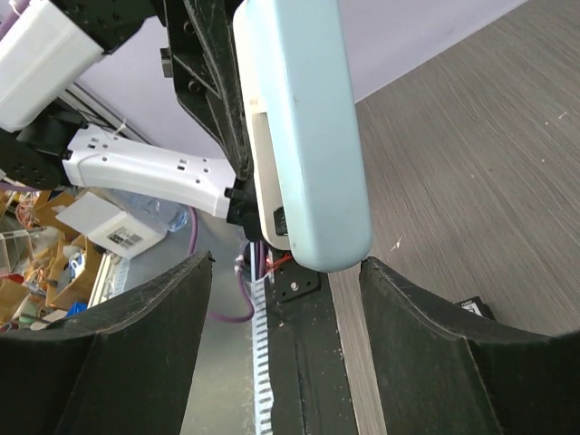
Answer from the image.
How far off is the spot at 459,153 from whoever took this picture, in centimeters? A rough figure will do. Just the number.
46
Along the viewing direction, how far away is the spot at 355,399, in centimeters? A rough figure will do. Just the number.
37
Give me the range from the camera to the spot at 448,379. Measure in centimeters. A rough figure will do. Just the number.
7
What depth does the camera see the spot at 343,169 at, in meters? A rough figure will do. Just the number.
0.12
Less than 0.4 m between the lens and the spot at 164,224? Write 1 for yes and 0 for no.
0
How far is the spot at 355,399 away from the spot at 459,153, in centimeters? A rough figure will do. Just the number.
33
